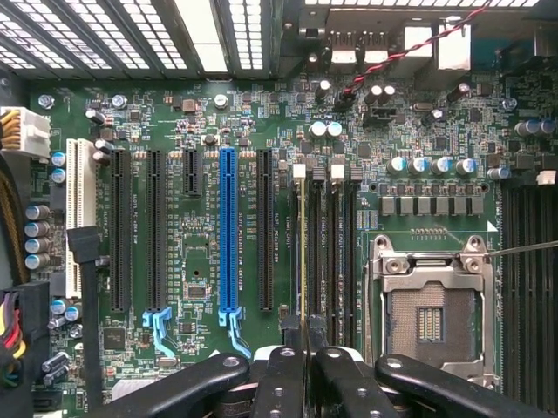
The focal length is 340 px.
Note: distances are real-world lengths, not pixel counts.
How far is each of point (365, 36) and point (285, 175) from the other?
0.283 feet

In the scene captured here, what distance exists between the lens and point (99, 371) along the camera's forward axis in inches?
7.50

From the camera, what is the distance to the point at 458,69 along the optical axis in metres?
0.172

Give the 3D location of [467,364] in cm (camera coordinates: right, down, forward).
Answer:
(10.9, 8.7, 19.5)

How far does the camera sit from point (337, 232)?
0.196 meters

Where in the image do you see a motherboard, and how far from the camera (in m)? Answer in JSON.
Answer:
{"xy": [201, 131], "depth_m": 0.198}

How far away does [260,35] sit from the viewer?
151mm

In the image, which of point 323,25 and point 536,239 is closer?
point 323,25

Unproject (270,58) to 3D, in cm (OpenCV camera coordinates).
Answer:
(-0.4, -7.9, 17.5)

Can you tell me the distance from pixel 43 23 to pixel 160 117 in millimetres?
68

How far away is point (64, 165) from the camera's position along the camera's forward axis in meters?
0.189

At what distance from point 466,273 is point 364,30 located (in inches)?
5.77

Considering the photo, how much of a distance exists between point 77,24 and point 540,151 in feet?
0.822

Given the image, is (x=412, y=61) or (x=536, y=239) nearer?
(x=412, y=61)

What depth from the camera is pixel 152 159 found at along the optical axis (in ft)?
0.616

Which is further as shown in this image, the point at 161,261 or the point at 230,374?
the point at 161,261

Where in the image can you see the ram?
(301, 252)

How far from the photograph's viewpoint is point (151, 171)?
0.188 m

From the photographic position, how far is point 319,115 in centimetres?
19.9
